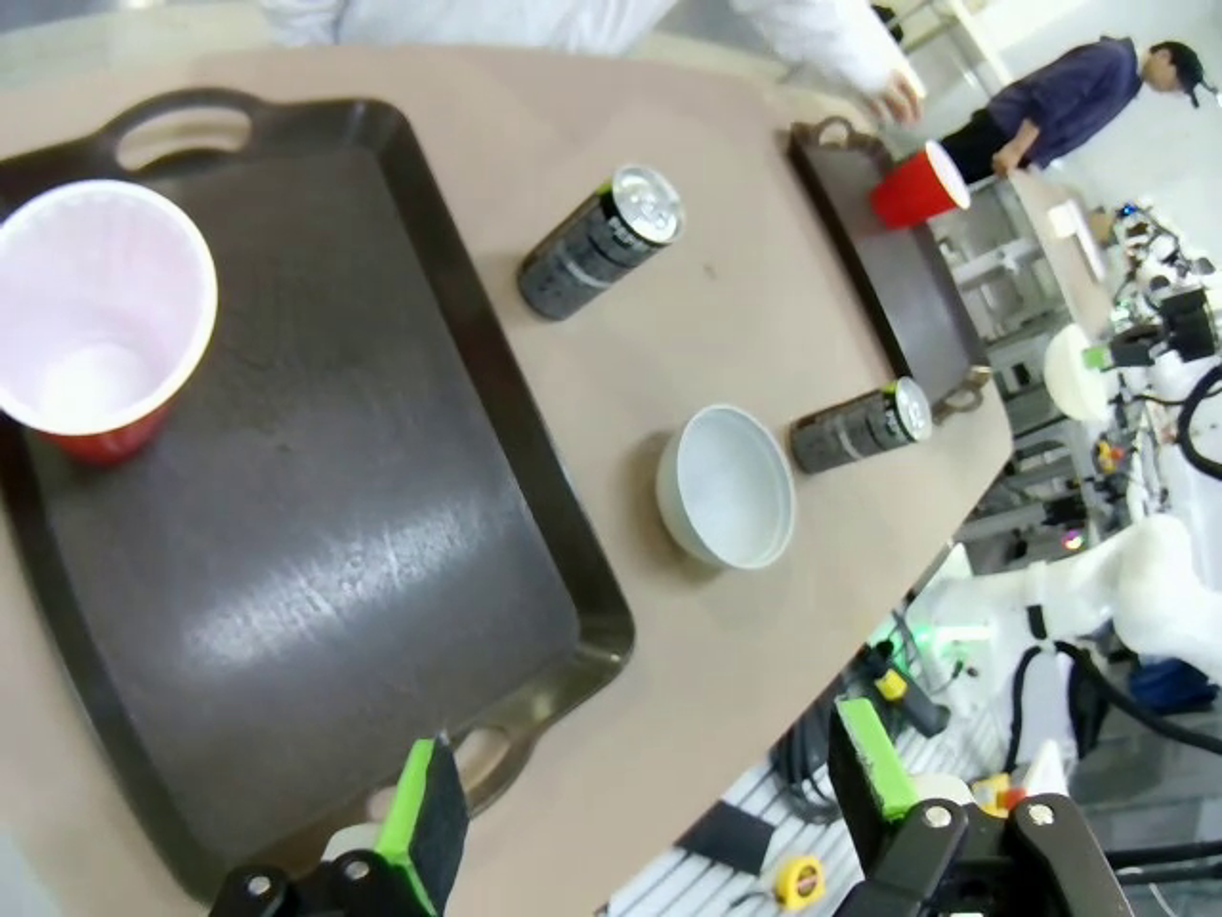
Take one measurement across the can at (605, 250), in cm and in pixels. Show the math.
Real span ≈ 4.7 cm
Endpoints: (572, 213), (625, 273)
Apparent span = √((625 − 572)² + (273 − 213)²) = 80 px
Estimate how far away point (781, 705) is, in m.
0.50
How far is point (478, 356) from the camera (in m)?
0.40
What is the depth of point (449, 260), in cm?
39.3
